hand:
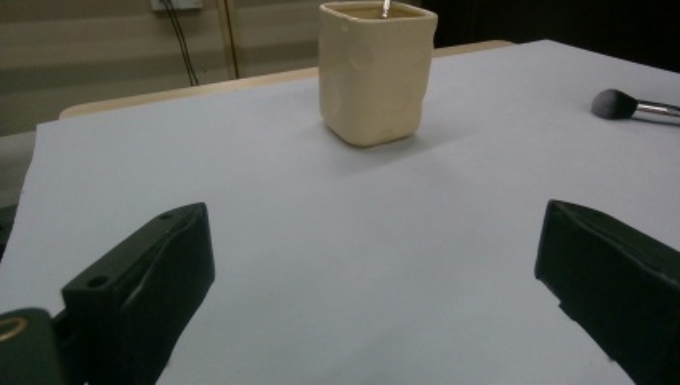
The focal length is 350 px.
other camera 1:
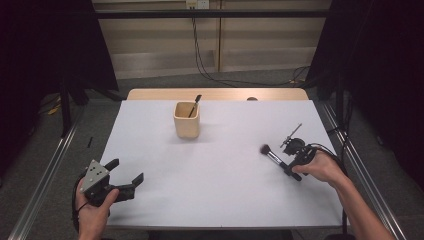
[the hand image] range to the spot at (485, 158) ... 12.3 inches.
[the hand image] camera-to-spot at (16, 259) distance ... 8.3 inches.
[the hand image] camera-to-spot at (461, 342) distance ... 6.8 inches.
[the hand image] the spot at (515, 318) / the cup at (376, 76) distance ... 7.6 inches.
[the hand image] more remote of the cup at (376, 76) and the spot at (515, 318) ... The cup at (376, 76).
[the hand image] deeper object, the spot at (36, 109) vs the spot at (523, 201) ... The spot at (36, 109).
